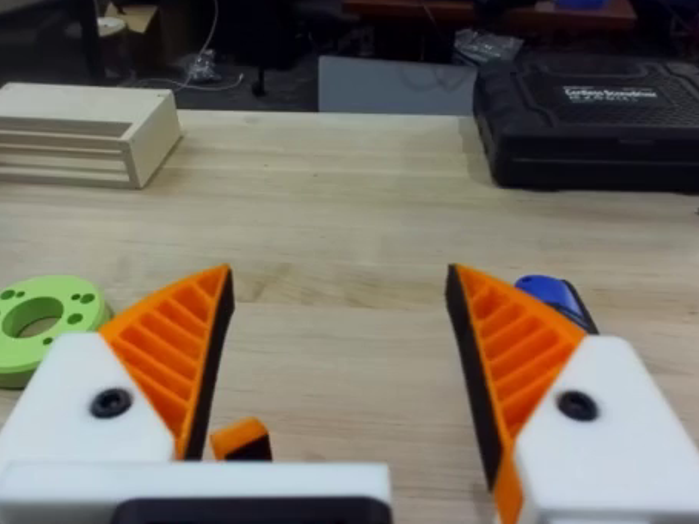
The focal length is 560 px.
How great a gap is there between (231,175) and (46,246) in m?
0.17

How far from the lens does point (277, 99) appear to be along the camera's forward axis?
2745 millimetres

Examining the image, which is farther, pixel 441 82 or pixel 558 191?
pixel 441 82

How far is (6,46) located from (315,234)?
0.93 m

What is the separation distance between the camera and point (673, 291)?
1.378 feet

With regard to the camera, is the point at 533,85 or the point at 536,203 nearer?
the point at 536,203

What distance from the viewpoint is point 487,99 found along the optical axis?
0.55 meters

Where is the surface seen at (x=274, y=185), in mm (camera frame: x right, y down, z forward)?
(-71, -73, 527)

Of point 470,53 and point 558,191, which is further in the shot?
point 470,53

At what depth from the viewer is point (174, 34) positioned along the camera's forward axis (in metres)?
3.13

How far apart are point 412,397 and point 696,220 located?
1.032ft

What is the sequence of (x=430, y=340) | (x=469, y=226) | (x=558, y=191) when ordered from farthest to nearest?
(x=558, y=191)
(x=469, y=226)
(x=430, y=340)

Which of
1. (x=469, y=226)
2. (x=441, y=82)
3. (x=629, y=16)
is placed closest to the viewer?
(x=469, y=226)

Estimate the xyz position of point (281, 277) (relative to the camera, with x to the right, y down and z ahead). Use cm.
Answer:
(-5.2, 1.2, 42.8)

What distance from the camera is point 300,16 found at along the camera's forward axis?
8.138 ft

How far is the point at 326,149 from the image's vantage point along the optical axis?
1.901 ft

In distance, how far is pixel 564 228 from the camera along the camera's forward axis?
0.48 m

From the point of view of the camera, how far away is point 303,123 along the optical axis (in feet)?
2.06

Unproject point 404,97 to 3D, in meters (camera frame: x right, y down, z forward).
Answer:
(0.148, -0.445, 1.512)

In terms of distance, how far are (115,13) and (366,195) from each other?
2999 millimetres

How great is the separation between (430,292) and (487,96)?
0.24 m

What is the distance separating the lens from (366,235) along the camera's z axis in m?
0.47

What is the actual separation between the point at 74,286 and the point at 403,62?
1262mm
